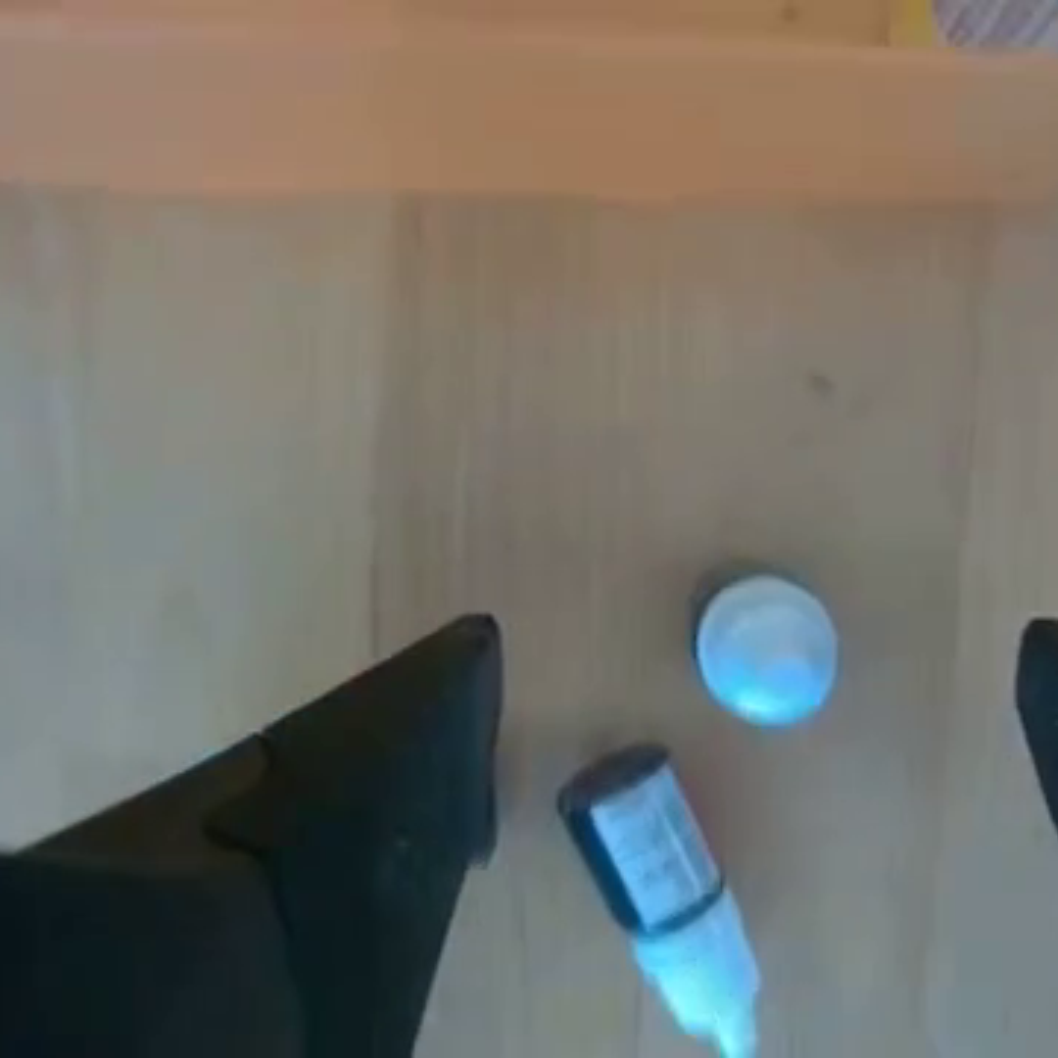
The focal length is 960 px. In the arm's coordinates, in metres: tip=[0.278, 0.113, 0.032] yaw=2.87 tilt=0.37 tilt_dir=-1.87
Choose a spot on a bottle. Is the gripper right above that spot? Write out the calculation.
Bottle: pixel (624, 806)
Where the gripper would land: (743, 658)
Offset right in the image: about -0.017 m
Offset up in the image: about -0.020 m
Image right, in the arm's axes = (cos(yaw), sin(yaw)) = (cos(2.87), sin(2.87)) = (-0.963, 0.268)
Image up, in the arm's axes = (-sin(yaw), cos(yaw)) = (-0.268, -0.963)
Move = offset right * image right + offset up * image up = -0.017 * (-0.963, 0.268) + (-0.020) * (-0.268, -0.963) = (0.022, 0.015) m
New position = tip + move = (0.278, 0.113) + (0.022, 0.015) = (0.300, 0.128) m
Distance to move = sqrt(0.022^2 + 0.015^2) = 0.027 m
Lined up (within 0.02 m)? 0.027 >= 0.02, so no
